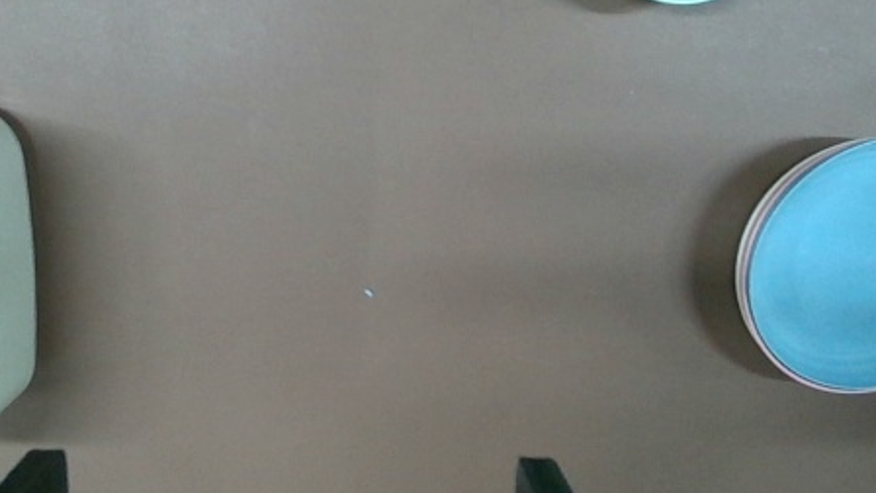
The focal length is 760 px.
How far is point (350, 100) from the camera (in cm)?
58.7
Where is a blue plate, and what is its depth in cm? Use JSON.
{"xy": [849, 253], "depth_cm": 57.8}
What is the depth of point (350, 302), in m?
0.617
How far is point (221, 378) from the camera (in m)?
0.633
